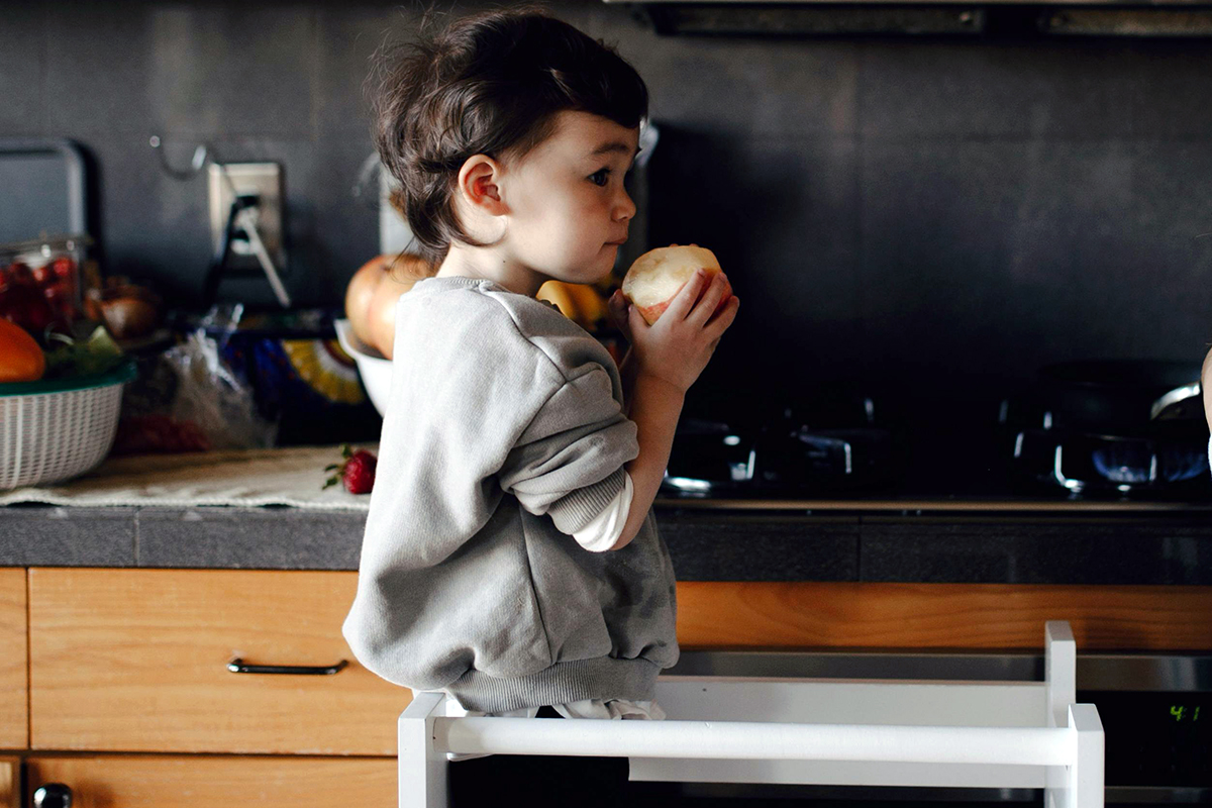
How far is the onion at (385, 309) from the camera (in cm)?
128.4
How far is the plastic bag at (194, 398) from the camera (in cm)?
141.1
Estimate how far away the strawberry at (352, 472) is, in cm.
114.0
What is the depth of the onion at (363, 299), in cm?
135.3
